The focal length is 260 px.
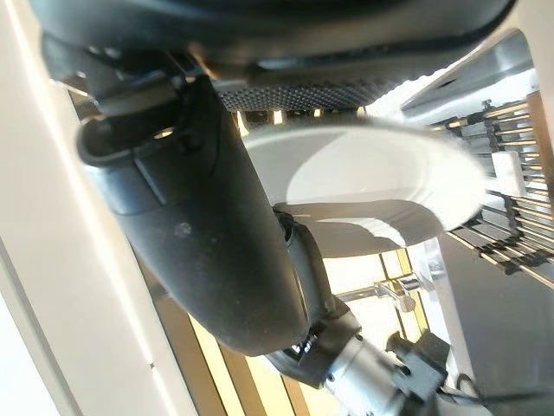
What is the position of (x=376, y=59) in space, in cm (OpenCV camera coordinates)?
(1.9, -3.1, 5.1)

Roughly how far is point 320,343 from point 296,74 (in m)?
0.20

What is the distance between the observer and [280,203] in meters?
0.17

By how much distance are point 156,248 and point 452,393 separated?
26.8 centimetres

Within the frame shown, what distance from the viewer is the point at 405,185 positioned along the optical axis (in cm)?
15.7

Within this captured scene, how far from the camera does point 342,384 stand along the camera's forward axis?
205 millimetres

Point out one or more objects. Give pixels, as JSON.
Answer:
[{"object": "plate", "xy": [363, 173]}]

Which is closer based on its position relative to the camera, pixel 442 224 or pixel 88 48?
pixel 88 48

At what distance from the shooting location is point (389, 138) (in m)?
0.12

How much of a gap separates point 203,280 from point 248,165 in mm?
30

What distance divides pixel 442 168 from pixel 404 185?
0.02 m

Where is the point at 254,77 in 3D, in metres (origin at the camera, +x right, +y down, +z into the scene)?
(-0.005, -0.030, 0.057)

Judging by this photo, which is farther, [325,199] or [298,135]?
[325,199]

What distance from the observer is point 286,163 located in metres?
0.13

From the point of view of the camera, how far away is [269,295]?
7.2 cm

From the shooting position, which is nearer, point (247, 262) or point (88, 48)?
point (88, 48)

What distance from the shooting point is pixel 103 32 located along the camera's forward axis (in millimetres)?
41

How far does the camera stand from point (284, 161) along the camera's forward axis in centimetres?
13.3
